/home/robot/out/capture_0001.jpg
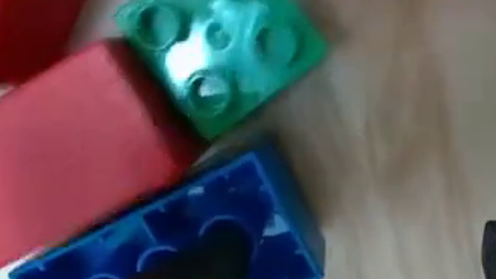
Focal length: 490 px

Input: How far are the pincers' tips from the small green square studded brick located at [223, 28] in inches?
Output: 2.2
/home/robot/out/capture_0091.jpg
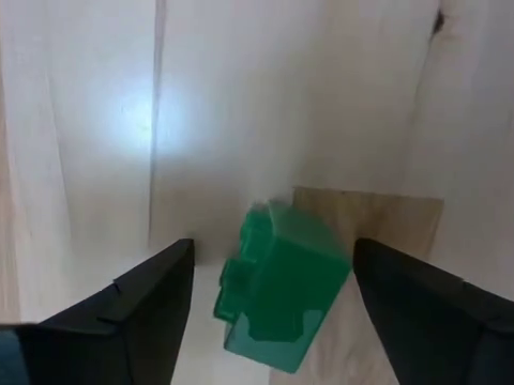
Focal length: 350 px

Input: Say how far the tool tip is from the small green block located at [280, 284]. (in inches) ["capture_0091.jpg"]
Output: 0.9
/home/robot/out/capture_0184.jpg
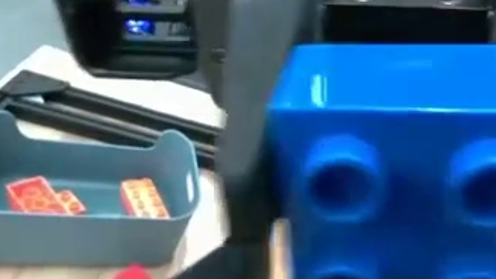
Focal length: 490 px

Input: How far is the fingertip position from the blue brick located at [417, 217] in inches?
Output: 2.1
